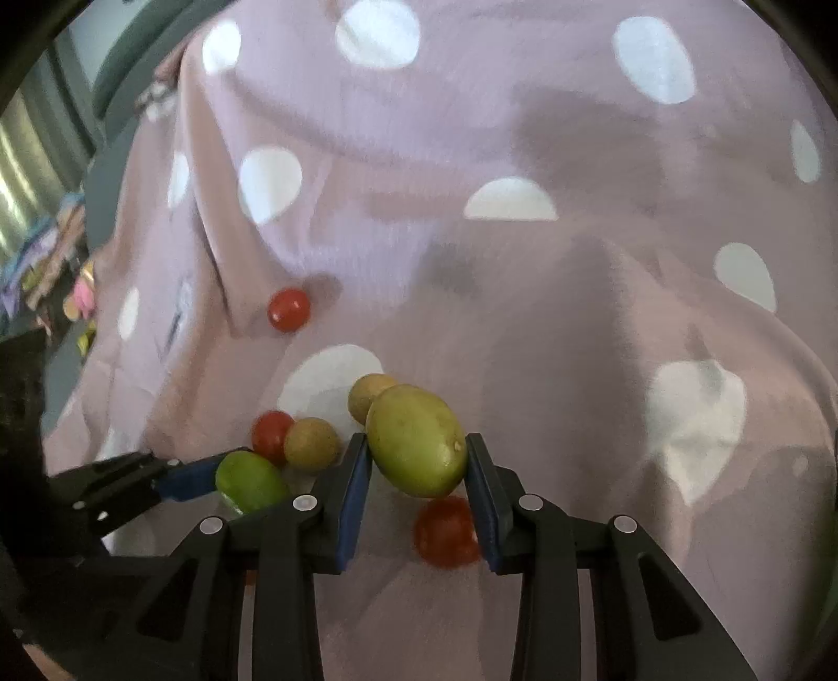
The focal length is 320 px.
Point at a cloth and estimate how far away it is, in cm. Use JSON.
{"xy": [220, 261], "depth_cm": 21.5}
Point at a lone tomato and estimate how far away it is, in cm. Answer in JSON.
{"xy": [288, 309], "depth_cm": 20.6}
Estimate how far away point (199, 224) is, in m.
0.220
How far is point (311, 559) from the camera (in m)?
0.062
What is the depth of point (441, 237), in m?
0.186
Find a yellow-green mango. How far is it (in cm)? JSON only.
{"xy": [416, 440], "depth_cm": 10.1}
